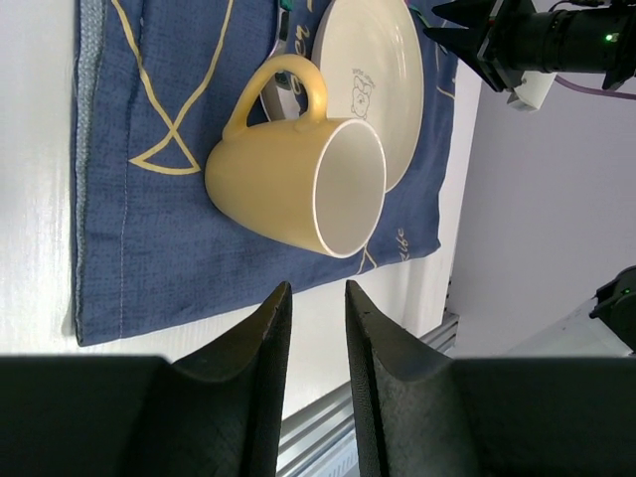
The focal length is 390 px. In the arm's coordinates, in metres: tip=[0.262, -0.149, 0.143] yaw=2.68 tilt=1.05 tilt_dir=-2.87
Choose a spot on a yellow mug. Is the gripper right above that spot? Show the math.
Yellow mug: at (301, 181)
Spot straight below the gripper: (139, 237)
Offset right in the picture ≈ 0.045 m
Offset up in the picture ≈ 0.033 m
Picture right, in the arm's axes = (cos(yaw), sin(yaw)) = (cos(2.68), sin(2.68)) = (-0.895, 0.445)
Picture up, in the arm's axes = (-sin(yaw), cos(yaw)) = (-0.445, -0.895)
Move = offset right × picture right + offset up × picture up = 0.045 × (-0.895, 0.445) + 0.033 × (-0.445, -0.895) = (-0.055, -0.010) m
New position = tip + move = (0.262, -0.149) + (-0.055, -0.010) = (0.207, -0.159) m
Length of the move = √((-0.055)² + (-0.010)²) = 0.056 m
Lined up (within 0.02 m)? 0.056 ≥ 0.02, so no
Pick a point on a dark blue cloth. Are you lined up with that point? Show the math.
Dark blue cloth: at (166, 262)
Spot straight below the gripper: (139, 237)
Offset right in the picture ≈ 0.014 m
Offset up in the picture ≈ -0.020 m
Picture right, in the arm's axes = (cos(yaw), sin(yaw)) = (cos(2.68), sin(2.68)) = (-0.895, 0.445)
Picture up, in the arm's axes = (-sin(yaw), cos(yaw)) = (-0.445, -0.895)
Move = offset right × picture right + offset up × picture up = 0.014 × (-0.895, 0.445) + (-0.020) × (-0.445, -0.895) = (-0.004, 0.024) m
New position = tip + move = (0.262, -0.149) + (-0.004, 0.024) = (0.258, -0.125) m
Length of the move = √((-0.004)² + 0.024²) = 0.024 m
Lined up (within 0.02 m)? 0.024 ≥ 0.02, so no
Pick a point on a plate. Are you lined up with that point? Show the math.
Plate: at (368, 55)
Spot straight below the gripper: (139, 237)
Offset right in the picture ≈ 0.252 m
Offset up in the picture ≈ 0.134 m
Picture right, in the arm's axes = (cos(yaw), sin(yaw)) = (cos(2.68), sin(2.68)) = (-0.895, 0.445)
Picture up, in the arm's axes = (-sin(yaw), cos(yaw)) = (-0.445, -0.895)
Move = offset right × picture right + offset up × picture up = 0.252 × (-0.895, 0.445) + 0.134 × (-0.445, -0.895) = (-0.285, -0.008) m
New position = tip + move = (0.262, -0.149) + (-0.285, -0.008) = (-0.023, -0.157) m
Length of the move = √((-0.285)² + (-0.008)²) = 0.285 m
Lined up (within 0.02 m)? 0.285 ≥ 0.02, so no
